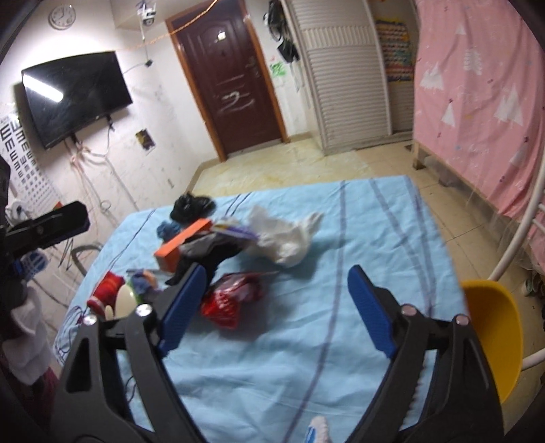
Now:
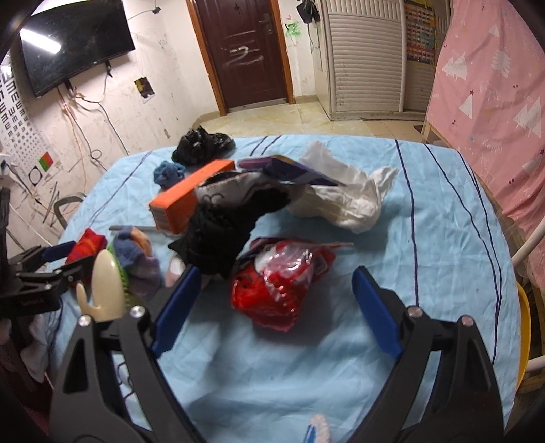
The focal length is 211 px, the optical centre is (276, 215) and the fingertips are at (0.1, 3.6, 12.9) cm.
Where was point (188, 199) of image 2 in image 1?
[179, 250]
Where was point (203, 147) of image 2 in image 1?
[191, 208]
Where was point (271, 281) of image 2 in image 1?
[219, 298]
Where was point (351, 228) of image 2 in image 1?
[283, 264]
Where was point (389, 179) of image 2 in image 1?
[317, 222]
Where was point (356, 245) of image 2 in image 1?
[291, 274]
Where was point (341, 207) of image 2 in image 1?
[275, 250]
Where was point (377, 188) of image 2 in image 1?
[304, 232]
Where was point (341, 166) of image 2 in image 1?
[275, 221]
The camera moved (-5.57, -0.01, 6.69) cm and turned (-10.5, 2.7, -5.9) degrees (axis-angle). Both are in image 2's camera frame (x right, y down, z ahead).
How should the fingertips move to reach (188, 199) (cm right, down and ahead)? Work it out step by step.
In image 1: (179, 250)
Lens distortion: too large to triangulate
Depth ≈ 14.3 cm
Right of the camera ≈ -6.3 cm
Down from the camera ≈ -1.1 cm
Offset = (right, down, depth) − fingertips = (-6.3, -1.1, 14.3) − (0.1, 3.6, 12.9) = (-6.4, -4.7, 1.4) cm
Between the fingers? no
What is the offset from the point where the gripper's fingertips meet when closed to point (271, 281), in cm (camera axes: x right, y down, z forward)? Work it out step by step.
In image 1: (219, 298)
Lens distortion: too large to triangulate
Depth ≈ 9.8 cm
Right of the camera = (x − centre x) × depth / focal length = (271 − 276) × 9.8 / 211 = -0.2 cm
Down from the camera = (y − centre y) × depth / focal length = (281 − 215) × 9.8 / 211 = 3.1 cm
Offset = (right, down, depth) − fingertips = (-0.2, 3.1, 9.8) − (0.1, 3.6, 12.9) = (-0.3, -0.5, -3.1) cm
Between the fingers? maybe
